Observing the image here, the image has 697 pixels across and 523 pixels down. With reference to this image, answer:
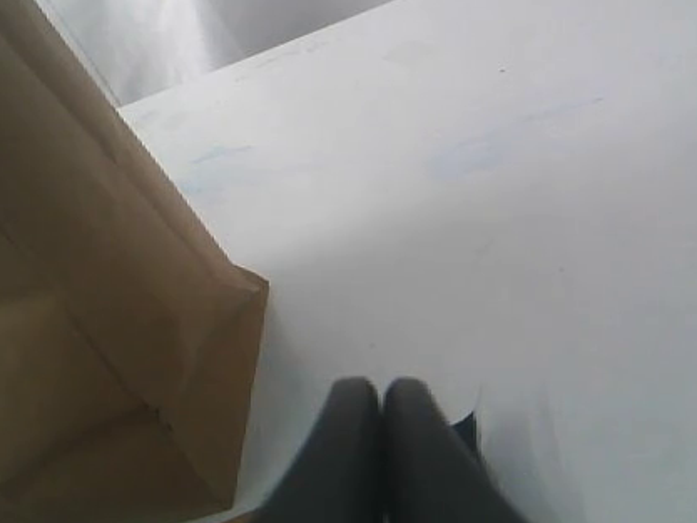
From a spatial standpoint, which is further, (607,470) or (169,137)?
(169,137)

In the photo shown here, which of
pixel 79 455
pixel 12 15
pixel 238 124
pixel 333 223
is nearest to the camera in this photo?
pixel 12 15

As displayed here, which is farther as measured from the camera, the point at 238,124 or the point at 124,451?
the point at 238,124

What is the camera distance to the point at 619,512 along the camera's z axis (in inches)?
10.69

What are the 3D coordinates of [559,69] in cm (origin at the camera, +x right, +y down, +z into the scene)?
(12.6, -11.5, 48.9)

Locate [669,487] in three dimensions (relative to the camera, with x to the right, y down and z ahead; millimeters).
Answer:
(104, 73, 270)

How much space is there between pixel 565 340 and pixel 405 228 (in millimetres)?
129

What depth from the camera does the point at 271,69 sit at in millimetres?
683

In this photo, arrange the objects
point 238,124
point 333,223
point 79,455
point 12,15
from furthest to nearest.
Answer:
point 238,124, point 333,223, point 79,455, point 12,15

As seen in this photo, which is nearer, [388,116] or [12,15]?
[12,15]

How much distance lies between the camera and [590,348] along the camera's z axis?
12.79 inches

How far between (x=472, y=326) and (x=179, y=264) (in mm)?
129

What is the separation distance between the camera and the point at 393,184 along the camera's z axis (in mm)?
473

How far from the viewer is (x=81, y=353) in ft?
0.967

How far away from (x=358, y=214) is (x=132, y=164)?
0.165 meters

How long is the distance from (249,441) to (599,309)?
161mm

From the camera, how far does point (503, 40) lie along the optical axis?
545mm

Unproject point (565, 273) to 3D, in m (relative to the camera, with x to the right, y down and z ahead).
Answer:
(0.095, 0.005, 0.361)

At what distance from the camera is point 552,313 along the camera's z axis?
0.347m

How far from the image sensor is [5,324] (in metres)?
0.284

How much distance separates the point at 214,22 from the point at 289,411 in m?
0.531

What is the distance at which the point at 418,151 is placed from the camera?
489 millimetres

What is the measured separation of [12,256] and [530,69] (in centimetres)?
34.1
